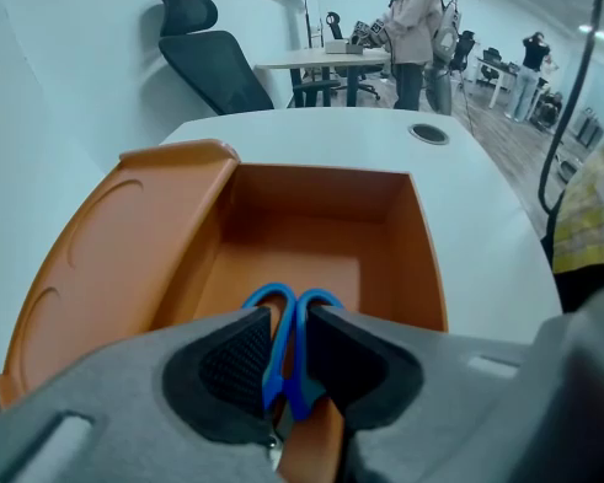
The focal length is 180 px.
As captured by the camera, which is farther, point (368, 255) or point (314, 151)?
point (314, 151)

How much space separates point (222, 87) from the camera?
482mm

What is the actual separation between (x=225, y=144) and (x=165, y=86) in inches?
26.91

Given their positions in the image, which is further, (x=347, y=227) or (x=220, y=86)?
(x=220, y=86)

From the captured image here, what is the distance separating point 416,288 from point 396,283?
2.5 centimetres

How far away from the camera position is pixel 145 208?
97mm

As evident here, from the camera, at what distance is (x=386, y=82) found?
6.579 feet

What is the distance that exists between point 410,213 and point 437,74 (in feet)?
4.117

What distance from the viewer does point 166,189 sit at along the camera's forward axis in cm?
10.3

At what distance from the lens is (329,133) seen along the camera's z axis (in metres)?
0.238

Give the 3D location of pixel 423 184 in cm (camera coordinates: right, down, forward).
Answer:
(13.1, -5.7, 17.3)

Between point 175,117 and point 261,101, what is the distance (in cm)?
40.3

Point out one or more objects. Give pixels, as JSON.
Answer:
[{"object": "person", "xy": [407, 19]}, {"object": "scissors", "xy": [287, 342]}]

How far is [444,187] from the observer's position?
168 mm

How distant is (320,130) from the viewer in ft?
0.798

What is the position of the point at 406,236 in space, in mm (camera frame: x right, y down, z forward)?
(64, -2, 106)

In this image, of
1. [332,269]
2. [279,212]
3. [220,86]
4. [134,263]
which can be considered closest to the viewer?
[134,263]

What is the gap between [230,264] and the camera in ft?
0.446
